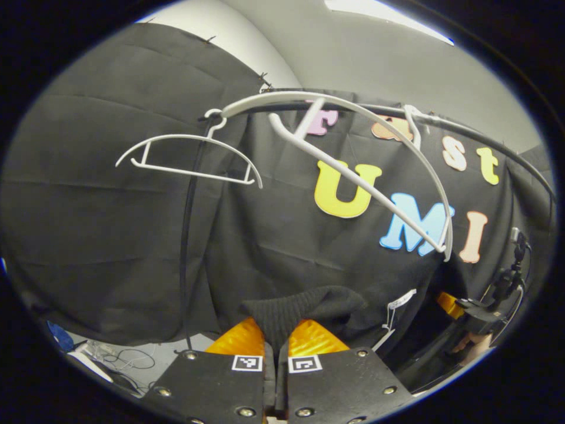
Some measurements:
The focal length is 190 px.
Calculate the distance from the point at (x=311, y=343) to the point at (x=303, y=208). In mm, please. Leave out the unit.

891

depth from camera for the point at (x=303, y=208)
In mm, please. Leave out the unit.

961

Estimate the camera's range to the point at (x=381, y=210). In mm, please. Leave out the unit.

801

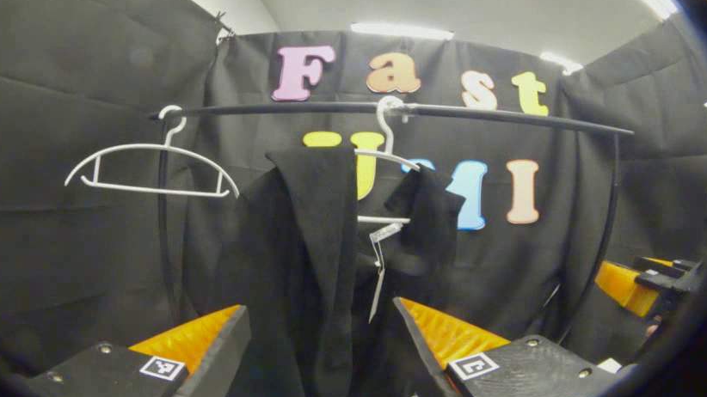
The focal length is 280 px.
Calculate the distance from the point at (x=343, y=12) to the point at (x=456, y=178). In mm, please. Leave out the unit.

2373

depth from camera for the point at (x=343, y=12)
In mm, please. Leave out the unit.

2155

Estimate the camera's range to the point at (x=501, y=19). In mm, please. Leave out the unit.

1864

